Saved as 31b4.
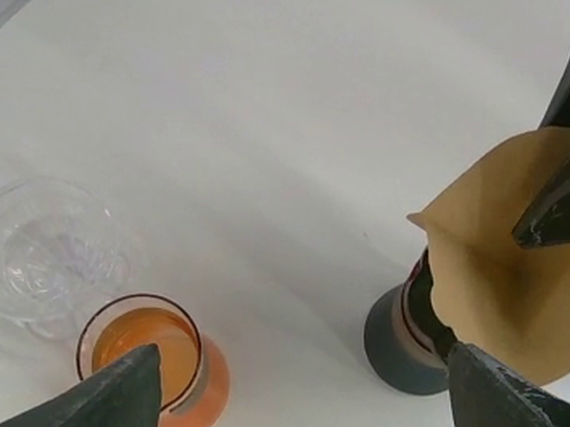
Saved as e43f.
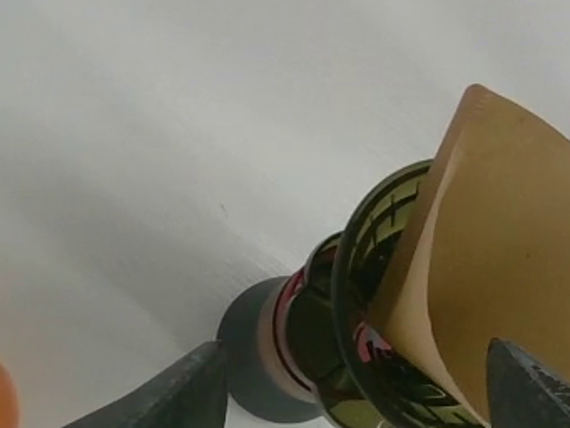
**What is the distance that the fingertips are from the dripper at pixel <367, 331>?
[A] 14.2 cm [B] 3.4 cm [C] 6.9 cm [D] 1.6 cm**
C

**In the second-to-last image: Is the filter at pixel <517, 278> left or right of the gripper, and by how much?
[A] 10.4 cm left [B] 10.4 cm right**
B

